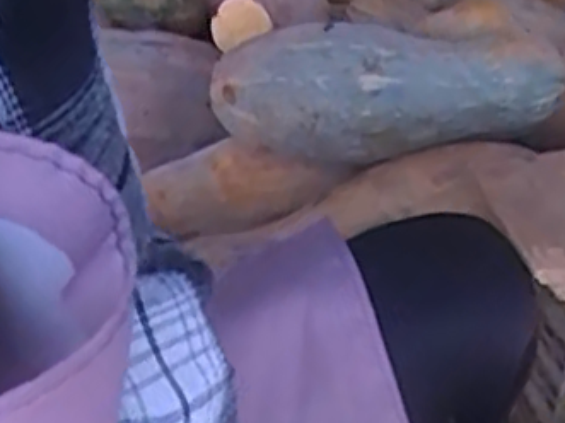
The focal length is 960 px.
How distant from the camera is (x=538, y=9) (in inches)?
53.40

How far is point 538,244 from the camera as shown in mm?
637

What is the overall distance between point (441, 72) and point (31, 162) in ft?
2.34

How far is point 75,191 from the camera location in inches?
8.40

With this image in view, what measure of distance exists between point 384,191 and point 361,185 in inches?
0.98

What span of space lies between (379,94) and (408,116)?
4.2 centimetres

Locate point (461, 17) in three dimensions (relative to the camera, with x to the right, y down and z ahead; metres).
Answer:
(0.187, -0.202, 0.999)

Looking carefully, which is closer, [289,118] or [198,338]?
[198,338]

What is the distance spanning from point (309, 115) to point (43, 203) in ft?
2.27

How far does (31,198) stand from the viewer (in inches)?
8.52

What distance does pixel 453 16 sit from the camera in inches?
39.92

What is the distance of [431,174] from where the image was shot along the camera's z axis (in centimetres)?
88.8

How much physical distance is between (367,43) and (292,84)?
8.2 cm

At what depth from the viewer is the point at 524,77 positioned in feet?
2.87

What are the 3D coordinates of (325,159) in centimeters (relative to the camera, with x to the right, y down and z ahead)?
(4.1, -5.0, 91.7)

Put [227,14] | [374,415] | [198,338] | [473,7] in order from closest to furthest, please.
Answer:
1. [198,338]
2. [374,415]
3. [473,7]
4. [227,14]

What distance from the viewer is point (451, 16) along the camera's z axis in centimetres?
101.8

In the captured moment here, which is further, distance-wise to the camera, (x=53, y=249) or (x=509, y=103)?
(x=509, y=103)

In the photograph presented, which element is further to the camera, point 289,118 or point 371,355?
point 289,118

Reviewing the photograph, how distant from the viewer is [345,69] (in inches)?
34.73

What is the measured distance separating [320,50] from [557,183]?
0.970ft

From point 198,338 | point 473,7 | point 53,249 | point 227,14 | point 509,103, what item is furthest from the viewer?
point 227,14

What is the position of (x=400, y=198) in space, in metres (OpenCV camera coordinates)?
(0.109, -0.012, 0.887)
